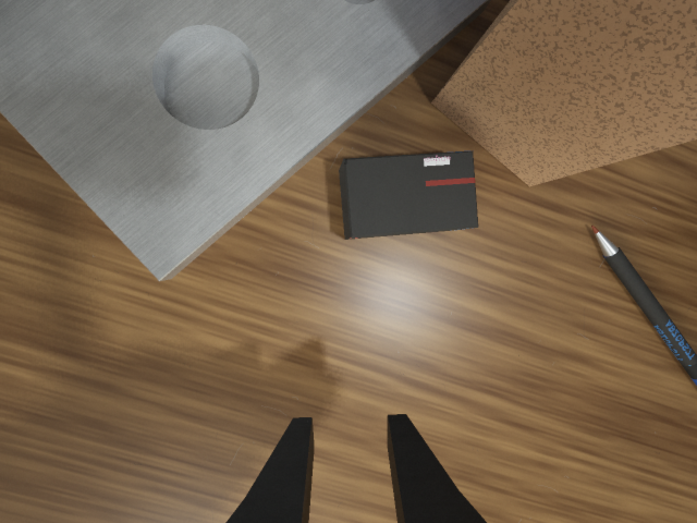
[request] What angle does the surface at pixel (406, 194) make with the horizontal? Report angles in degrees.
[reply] 0
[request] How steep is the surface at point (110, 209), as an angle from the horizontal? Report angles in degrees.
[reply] 0
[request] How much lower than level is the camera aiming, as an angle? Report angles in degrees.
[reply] 83
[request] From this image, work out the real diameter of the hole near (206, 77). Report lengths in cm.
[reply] 4.6
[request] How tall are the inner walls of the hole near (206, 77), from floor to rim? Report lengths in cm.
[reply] 1.5
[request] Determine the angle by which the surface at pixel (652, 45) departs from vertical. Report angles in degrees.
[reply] 0
